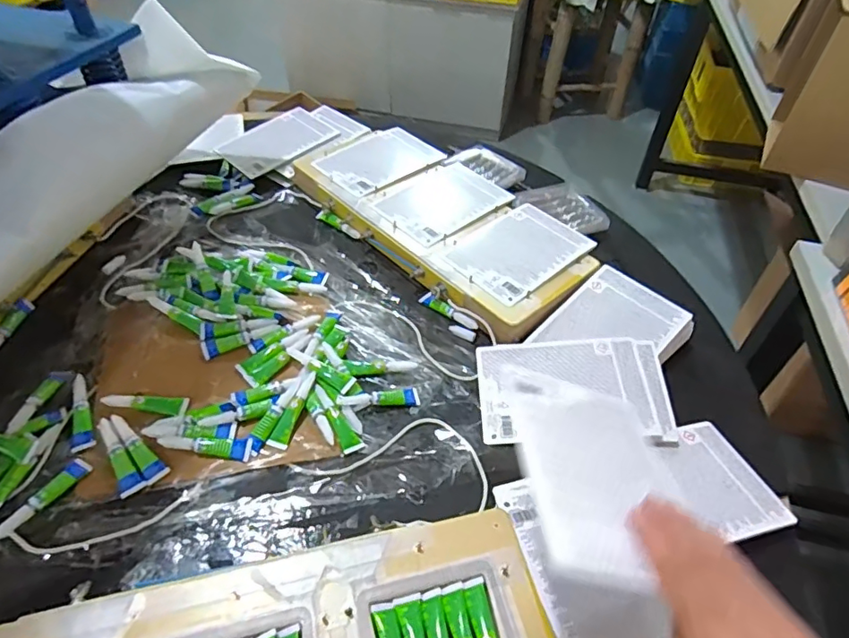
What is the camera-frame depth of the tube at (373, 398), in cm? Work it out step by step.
Edge pixels: (337, 398), (419, 397)
True span across the line of sight ≈ 8.2 cm
Apparent span = √((419 - 337)² + (398 - 397)²) = 82 px
Focal length ≈ 540 px
Distance = focal length · true span / apparent span = 540 · 8.2 / 82 = 54.0 cm
